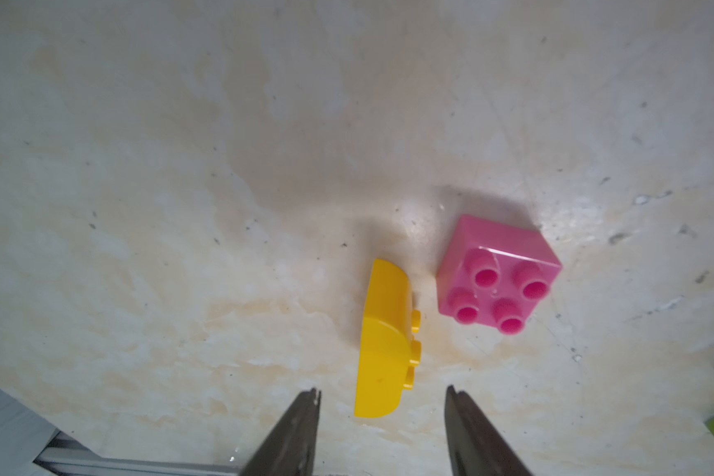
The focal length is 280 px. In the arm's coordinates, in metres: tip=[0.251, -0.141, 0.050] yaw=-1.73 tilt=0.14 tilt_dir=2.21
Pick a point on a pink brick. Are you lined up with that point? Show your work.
Pink brick: pixel (501, 267)
Where the gripper would land: (378, 372)
Gap right in the picture ≈ 0.038 m
Gap up in the picture ≈ 0.039 m
Picture right, in the arm's axes = (cos(yaw), sin(yaw)) = (cos(-1.73), sin(-1.73)) = (-0.159, -0.987)
Picture up, in the arm's axes = (-sin(yaw), cos(yaw)) = (0.987, -0.159)
Move = gap right * picture right + gap up * picture up = 0.038 * (-0.159, -0.987) + 0.039 * (0.987, -0.159) = (0.032, -0.044) m
Target = tip + move = (0.251, -0.141) + (0.032, -0.044) = (0.283, -0.185) m
Distance to move = sqrt(0.032^2 + (-0.044)^2) = 0.054 m
Lined up (within 0.02 m)? 0.054 >= 0.02, so no
